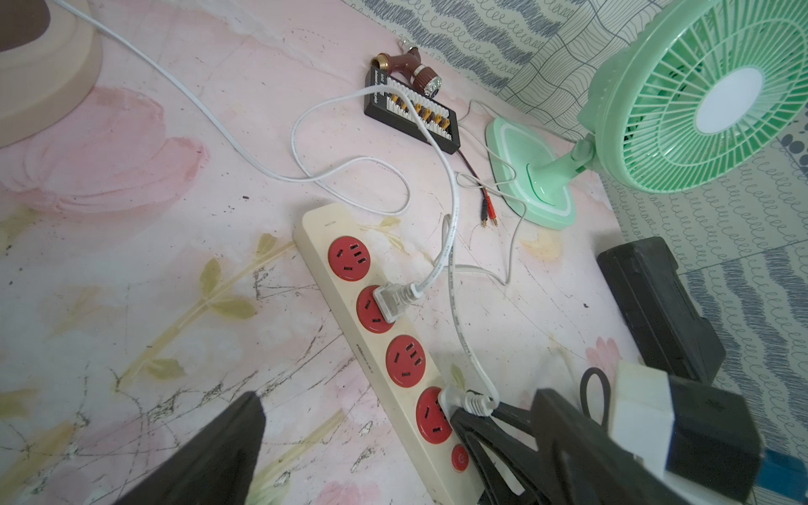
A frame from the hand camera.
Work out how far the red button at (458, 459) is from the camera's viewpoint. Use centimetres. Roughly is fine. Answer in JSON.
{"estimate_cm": 22}
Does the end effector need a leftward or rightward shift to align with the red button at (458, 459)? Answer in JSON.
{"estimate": "right"}
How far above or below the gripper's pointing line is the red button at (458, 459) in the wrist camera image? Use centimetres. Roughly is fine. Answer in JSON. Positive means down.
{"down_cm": 15}
